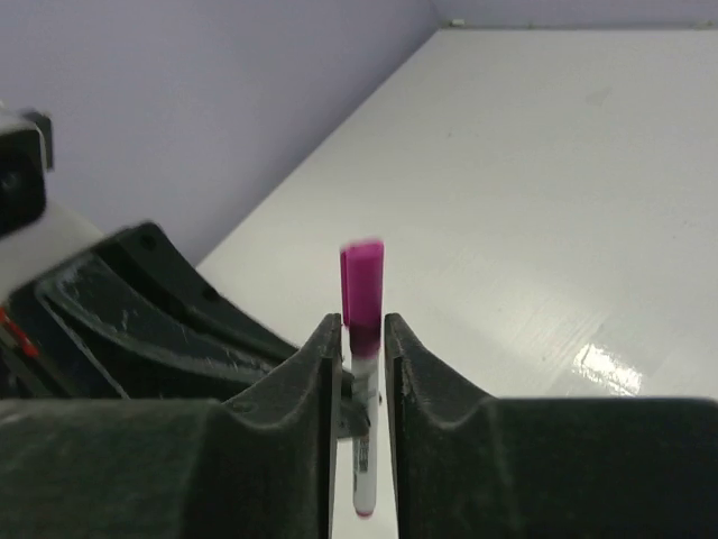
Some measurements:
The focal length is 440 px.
> What's the distance from the claw tips to the purple cap seen at (362, 257) (cm)? Round it.
~3cm
